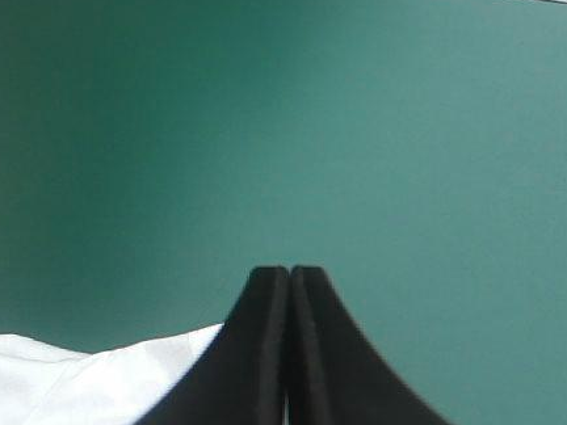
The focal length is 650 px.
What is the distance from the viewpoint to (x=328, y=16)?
1.781ft

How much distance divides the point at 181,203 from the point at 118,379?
0.439ft

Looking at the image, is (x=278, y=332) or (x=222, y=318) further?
(x=222, y=318)

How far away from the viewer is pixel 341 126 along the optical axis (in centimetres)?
50.0

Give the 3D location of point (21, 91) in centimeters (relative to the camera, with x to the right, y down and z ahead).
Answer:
(-20.6, -9.6, 50.5)

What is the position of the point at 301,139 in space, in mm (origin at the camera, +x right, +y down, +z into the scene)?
(14, -56, 495)

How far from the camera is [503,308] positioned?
0.444 meters

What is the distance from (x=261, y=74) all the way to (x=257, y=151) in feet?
0.236

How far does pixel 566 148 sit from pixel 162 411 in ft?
1.579

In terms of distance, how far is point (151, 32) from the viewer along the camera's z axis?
1.746ft

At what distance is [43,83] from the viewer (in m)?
0.509

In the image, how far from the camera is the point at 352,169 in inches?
19.11

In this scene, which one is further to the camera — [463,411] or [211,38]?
[211,38]

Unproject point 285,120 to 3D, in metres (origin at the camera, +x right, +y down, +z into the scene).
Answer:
(0.002, -0.072, 0.501)

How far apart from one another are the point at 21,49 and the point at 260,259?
26.7 cm

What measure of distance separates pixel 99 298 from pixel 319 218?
160 millimetres

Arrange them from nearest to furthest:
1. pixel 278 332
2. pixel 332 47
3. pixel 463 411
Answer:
1. pixel 278 332
2. pixel 463 411
3. pixel 332 47

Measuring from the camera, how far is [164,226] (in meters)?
0.464

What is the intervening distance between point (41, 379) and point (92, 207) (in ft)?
0.413

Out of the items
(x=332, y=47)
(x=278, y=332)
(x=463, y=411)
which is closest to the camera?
(x=278, y=332)

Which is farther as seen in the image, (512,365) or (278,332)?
(512,365)

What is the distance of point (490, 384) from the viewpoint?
0.424m

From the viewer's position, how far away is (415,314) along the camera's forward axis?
0.442 meters
